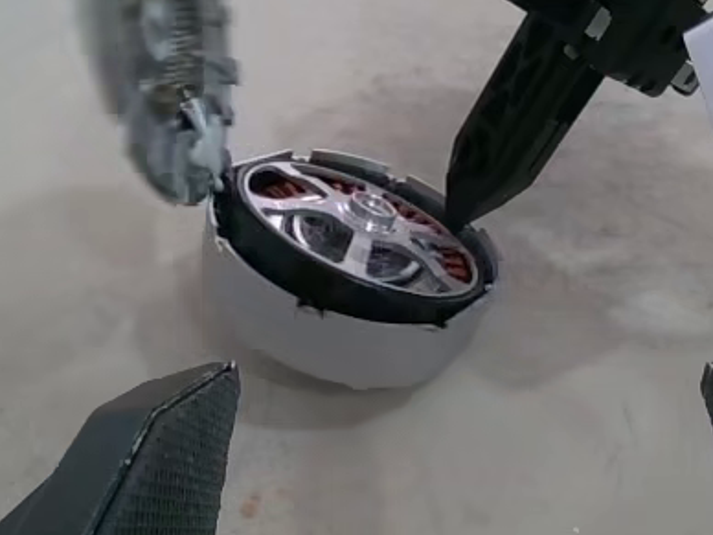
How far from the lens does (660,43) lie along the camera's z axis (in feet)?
0.67

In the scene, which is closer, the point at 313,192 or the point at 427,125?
the point at 313,192

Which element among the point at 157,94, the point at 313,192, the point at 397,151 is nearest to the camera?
the point at 157,94

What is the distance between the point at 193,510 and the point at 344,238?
134 mm

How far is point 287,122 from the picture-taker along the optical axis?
320mm

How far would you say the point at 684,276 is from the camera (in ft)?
0.85

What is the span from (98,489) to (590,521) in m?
0.16

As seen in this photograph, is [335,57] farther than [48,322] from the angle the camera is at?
Yes

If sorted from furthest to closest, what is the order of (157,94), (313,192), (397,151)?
(397,151)
(313,192)
(157,94)

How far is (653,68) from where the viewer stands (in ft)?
0.69

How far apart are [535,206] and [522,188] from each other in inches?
1.82

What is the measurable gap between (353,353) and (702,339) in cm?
12.6

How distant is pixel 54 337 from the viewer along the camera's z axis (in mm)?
236

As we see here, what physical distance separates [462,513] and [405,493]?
0.65 inches

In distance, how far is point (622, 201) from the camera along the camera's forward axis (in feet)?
0.94

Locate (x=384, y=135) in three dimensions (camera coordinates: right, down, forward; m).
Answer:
(0.013, -0.056, 0.315)

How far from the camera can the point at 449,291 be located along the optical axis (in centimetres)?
20.6

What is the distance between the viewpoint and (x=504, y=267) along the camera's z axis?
0.855ft

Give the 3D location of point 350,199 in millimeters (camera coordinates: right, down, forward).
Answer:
(-1, -21, 232)

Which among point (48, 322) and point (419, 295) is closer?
point (419, 295)

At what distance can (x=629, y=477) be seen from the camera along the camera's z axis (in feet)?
0.65

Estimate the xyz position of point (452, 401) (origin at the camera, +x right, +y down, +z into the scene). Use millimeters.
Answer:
(30, 41, 216)

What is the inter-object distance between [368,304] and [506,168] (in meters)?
0.07
